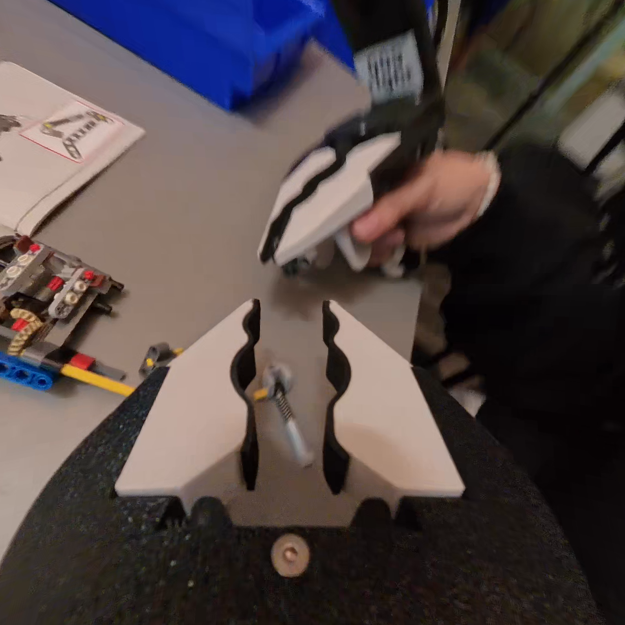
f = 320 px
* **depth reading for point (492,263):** 0.288 meters
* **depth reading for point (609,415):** 0.278 meters
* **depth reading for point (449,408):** 0.082 meters
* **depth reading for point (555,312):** 0.289 meters
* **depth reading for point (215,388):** 0.084 meters
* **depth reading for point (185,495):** 0.058 meters
